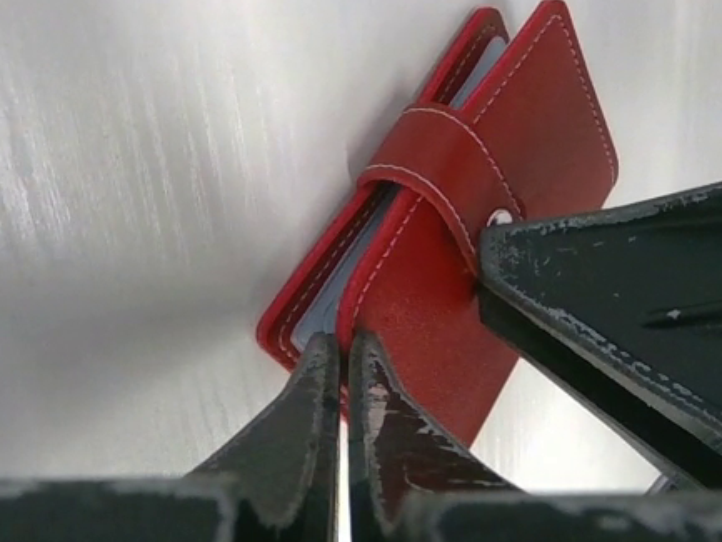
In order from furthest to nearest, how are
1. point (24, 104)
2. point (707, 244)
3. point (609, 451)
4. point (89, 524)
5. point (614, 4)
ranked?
1. point (609, 451)
2. point (614, 4)
3. point (707, 244)
4. point (24, 104)
5. point (89, 524)

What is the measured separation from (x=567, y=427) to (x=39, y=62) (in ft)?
0.735

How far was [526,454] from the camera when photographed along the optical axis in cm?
25.1

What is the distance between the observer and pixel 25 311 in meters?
0.116

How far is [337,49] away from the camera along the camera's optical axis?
0.499ft

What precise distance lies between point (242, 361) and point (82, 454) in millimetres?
36

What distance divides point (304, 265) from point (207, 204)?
2.6cm

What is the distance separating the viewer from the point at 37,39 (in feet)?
0.356

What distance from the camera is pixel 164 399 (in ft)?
0.455

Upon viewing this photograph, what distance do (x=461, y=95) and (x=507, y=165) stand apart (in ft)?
0.073

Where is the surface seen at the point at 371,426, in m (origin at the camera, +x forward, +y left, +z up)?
(0.094, -0.001, -0.020)

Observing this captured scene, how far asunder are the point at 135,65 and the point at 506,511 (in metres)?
0.108

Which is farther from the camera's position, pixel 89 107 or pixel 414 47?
pixel 414 47

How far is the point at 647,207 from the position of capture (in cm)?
14.0

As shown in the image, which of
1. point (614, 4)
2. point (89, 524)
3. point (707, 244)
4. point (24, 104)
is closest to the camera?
point (89, 524)

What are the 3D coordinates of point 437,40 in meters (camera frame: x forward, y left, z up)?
(0.175, -0.019, 0.056)

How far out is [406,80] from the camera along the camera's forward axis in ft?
0.555

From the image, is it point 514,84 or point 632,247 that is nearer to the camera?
point 632,247

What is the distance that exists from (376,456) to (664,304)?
7.5 cm

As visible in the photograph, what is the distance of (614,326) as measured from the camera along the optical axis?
13.4 cm

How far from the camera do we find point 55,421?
12.3 cm

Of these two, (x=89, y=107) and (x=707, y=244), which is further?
(x=707, y=244)

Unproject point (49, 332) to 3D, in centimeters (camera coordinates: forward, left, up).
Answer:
(11.9, 5.2, -1.0)
